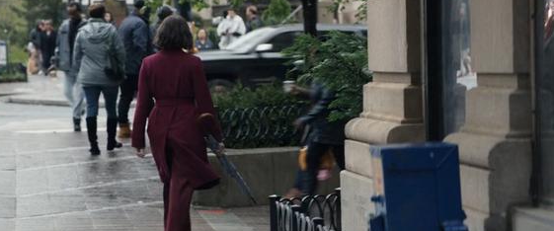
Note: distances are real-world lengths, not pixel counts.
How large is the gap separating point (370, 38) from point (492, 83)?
1490 millimetres

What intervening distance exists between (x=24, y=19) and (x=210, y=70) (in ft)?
194

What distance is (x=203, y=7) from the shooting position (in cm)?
1874

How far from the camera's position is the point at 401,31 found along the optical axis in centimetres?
732

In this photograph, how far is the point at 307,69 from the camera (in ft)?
34.6

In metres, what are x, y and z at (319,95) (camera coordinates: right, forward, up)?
(0.32, 10.98, 0.15)

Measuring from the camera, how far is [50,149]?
1799 centimetres

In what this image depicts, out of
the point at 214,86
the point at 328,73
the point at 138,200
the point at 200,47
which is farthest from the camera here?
the point at 200,47

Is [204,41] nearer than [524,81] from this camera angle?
No

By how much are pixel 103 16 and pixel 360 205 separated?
10595mm

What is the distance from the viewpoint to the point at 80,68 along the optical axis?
689 inches

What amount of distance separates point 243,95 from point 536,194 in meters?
9.06

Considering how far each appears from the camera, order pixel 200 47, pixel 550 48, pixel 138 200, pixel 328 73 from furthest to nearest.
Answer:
1. pixel 200 47
2. pixel 138 200
3. pixel 328 73
4. pixel 550 48

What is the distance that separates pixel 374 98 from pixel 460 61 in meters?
0.84

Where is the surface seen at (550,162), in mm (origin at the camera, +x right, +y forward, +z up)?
(1134, 6105, -194)

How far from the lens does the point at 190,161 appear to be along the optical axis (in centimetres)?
1021

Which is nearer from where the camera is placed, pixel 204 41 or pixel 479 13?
pixel 479 13

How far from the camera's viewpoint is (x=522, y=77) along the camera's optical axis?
6.20 m

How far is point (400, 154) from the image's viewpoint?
5532mm

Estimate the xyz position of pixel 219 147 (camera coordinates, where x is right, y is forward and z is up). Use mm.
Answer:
(-412, 10629, -231)

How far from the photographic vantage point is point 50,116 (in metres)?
25.4

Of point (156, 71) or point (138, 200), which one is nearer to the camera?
point (156, 71)

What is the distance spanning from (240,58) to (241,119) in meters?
8.38
